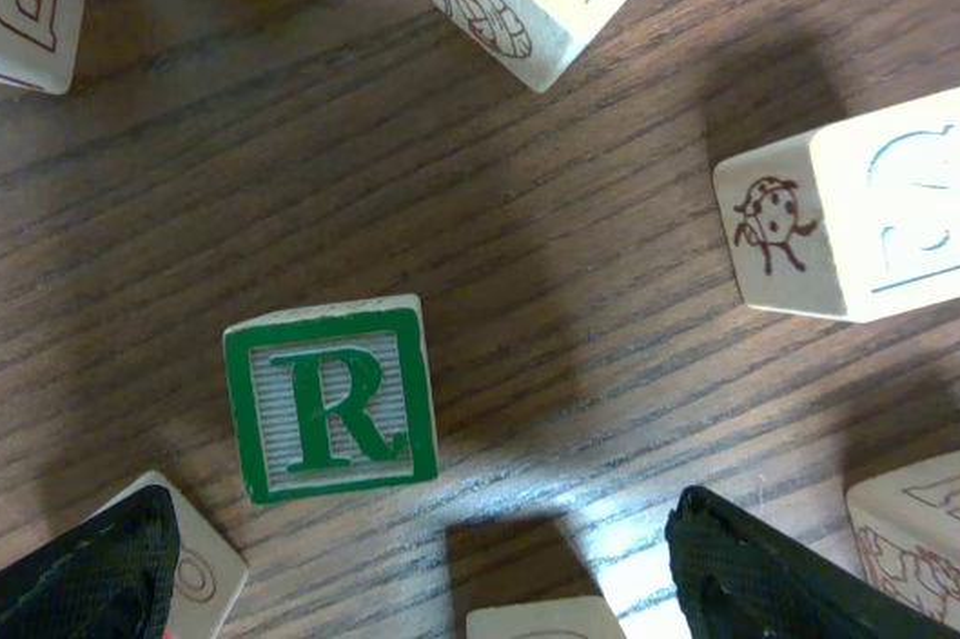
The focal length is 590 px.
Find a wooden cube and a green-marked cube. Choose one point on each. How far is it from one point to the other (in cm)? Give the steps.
Wooden cube: pixel (855, 204), depth ≈ 8.6 cm
Green-marked cube: pixel (327, 363), depth ≈ 8.8 cm
Difference across the image ≈ 8.2 cm
Depth difference = 8.8 - 8.6 = 0.2 cm
Distance = √(difference across the image² + depth difference²) = √(8.2² + 0.2²) = 8.2 cm
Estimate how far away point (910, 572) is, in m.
0.108
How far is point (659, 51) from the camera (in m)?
0.114
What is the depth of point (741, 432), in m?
0.120
